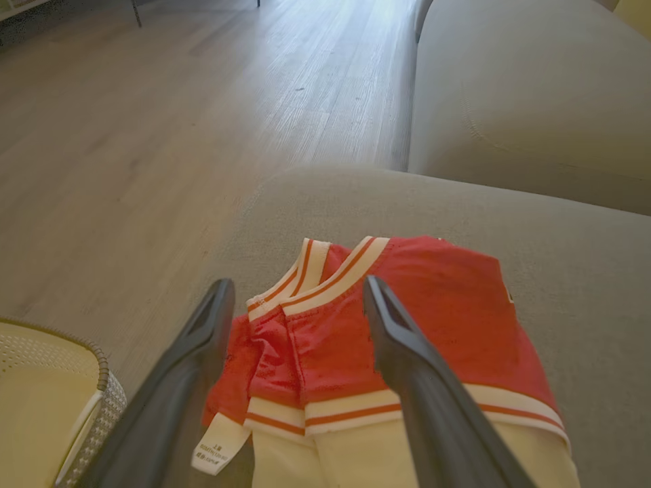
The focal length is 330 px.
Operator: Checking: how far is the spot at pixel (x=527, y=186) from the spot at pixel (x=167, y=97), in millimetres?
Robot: approx 1251mm
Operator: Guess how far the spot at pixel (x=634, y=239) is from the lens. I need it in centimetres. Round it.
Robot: I'd estimate 32cm.
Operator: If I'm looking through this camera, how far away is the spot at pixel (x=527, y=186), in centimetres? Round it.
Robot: Close to 53cm.
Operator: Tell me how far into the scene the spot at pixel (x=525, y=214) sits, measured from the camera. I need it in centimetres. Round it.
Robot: The depth is 33cm.
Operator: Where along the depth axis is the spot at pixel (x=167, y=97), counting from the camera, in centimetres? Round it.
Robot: Maybe 124cm.
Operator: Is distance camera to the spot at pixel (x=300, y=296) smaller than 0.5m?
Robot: Yes.
